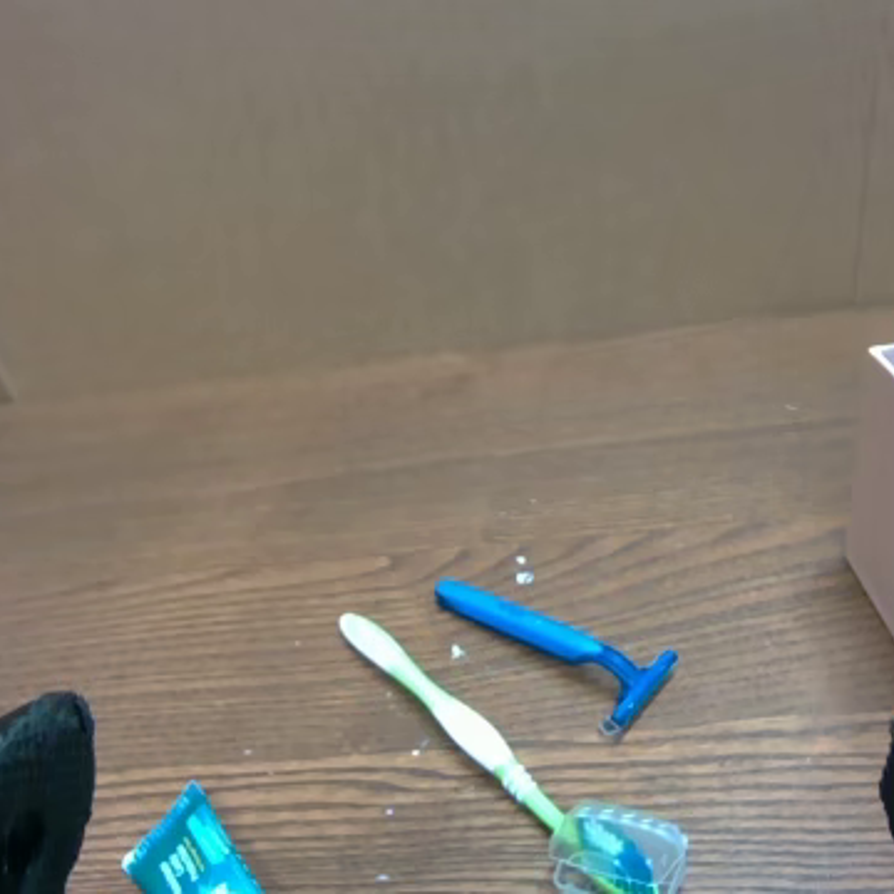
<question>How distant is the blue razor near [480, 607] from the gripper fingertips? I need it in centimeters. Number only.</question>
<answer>25.6</answer>
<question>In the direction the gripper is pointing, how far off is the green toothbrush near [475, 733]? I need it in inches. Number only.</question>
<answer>5.8</answer>
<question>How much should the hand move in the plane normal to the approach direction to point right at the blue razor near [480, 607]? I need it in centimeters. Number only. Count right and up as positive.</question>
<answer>(-0.8, -14.3)</answer>
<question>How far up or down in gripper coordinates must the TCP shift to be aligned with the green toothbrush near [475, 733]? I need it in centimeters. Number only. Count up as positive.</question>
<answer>-15.0</answer>
